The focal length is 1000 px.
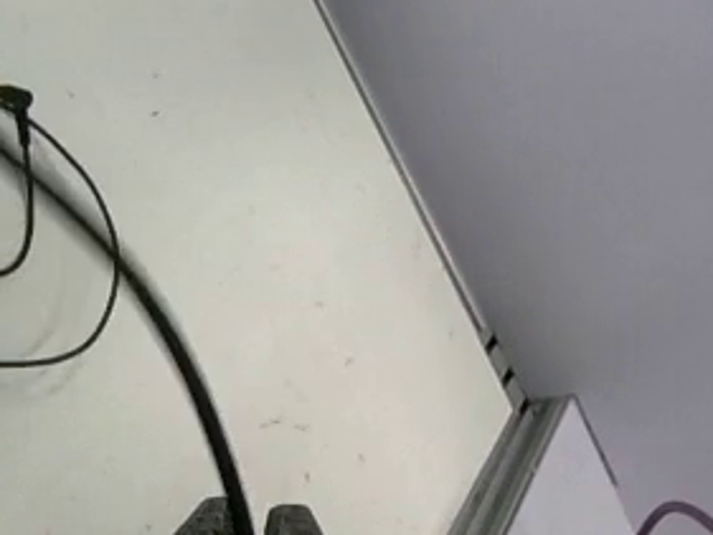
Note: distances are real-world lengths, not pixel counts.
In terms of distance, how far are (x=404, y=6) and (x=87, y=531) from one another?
17.27 inches

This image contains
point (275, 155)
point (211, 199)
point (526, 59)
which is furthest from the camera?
point (526, 59)

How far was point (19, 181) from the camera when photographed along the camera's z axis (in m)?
0.41

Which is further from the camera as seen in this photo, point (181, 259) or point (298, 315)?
point (298, 315)

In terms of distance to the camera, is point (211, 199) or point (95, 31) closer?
point (95, 31)

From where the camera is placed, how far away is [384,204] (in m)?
0.65

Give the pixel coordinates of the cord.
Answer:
(171, 341)

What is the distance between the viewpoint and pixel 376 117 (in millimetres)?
692

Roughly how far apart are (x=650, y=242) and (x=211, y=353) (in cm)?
36.4

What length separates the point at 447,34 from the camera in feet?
2.28

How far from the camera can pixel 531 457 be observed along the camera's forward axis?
721mm

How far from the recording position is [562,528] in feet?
2.38

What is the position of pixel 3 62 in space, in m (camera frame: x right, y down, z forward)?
(-0.148, -0.085, 0.423)

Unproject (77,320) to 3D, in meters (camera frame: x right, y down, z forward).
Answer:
(-0.118, 0.023, 0.414)

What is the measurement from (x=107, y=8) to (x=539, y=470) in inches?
16.96

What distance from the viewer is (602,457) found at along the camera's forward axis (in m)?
0.81

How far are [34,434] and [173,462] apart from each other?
76mm

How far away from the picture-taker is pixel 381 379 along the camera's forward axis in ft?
1.95
